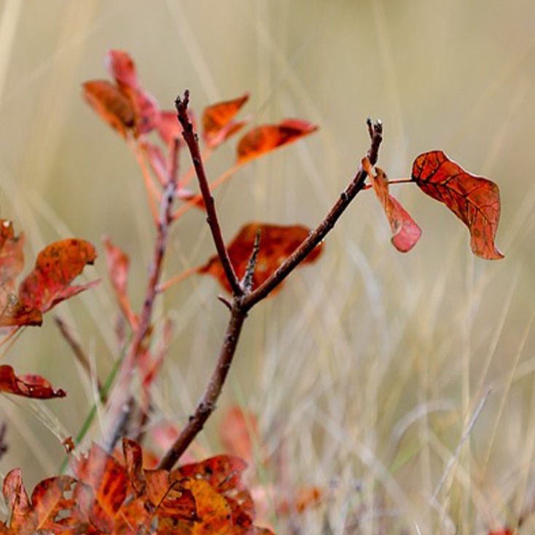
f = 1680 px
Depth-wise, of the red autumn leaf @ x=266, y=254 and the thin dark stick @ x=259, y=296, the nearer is the thin dark stick.
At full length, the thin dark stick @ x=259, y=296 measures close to 17.0 centimetres.
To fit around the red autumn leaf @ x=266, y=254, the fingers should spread 3.5 centimetres.
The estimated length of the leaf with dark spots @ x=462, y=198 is 4.9 centimetres.
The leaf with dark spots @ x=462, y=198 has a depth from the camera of 64.7 centimetres.
